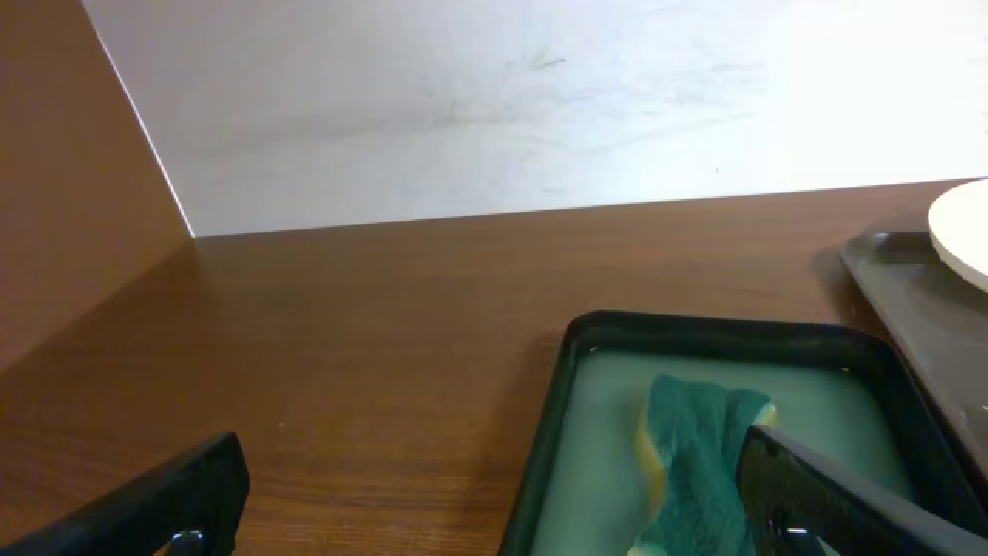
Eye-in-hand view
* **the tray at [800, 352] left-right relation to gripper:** Right
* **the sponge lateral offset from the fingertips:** 11.1 cm to the right
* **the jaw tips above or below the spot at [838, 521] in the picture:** Above
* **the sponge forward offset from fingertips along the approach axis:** 14.2 cm
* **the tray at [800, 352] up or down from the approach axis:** Down
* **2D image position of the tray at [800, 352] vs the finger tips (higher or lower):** Higher
